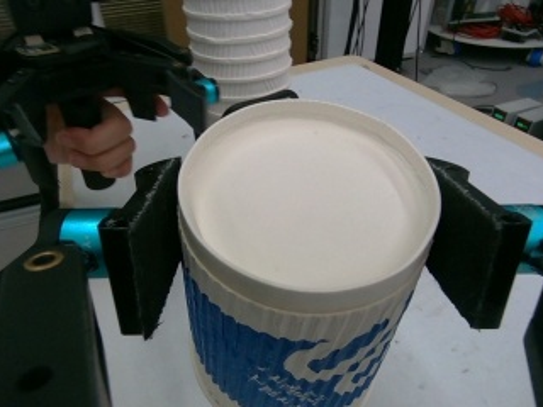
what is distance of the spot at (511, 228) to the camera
7.4 cm
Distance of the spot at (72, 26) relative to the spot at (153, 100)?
6.1 cm
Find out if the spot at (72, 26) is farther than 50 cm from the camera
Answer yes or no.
no
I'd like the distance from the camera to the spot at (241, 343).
8.4 cm
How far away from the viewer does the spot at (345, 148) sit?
10.0 cm
